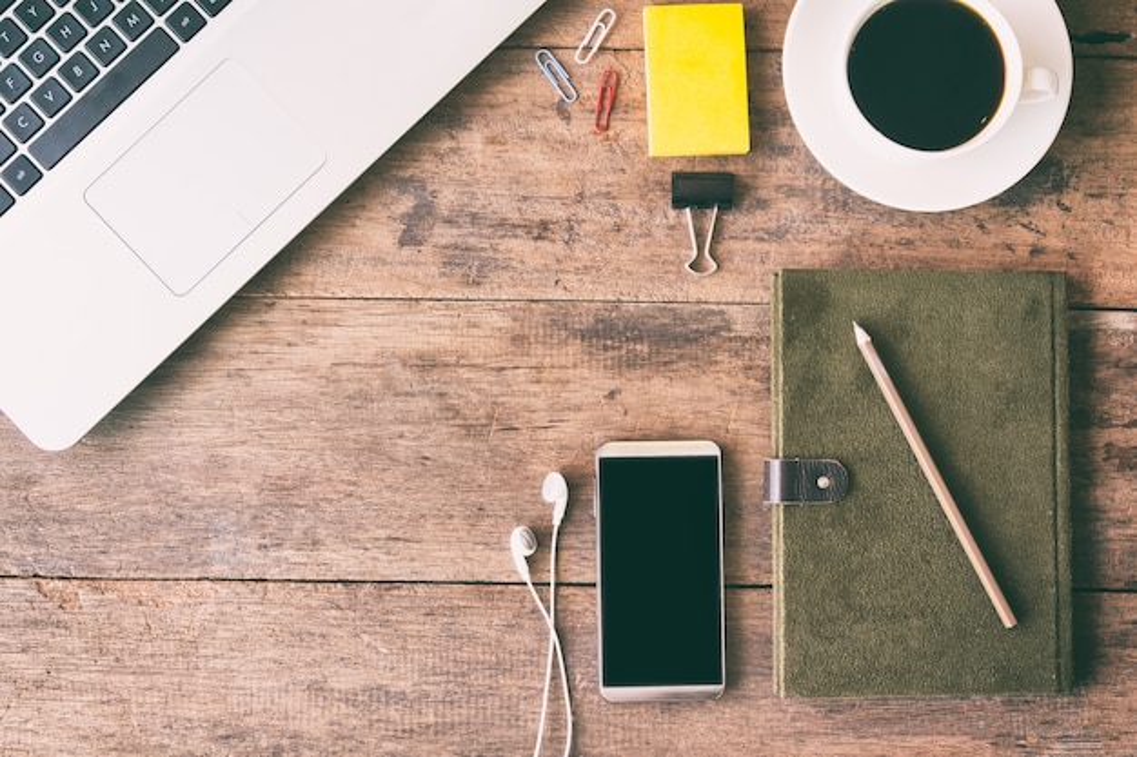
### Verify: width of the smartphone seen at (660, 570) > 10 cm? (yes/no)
No

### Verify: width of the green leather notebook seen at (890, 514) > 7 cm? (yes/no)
Yes

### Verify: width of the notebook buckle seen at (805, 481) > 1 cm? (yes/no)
Yes

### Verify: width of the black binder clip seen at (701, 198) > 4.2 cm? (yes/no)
No

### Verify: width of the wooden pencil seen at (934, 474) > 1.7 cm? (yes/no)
No

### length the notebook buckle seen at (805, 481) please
4.3 cm

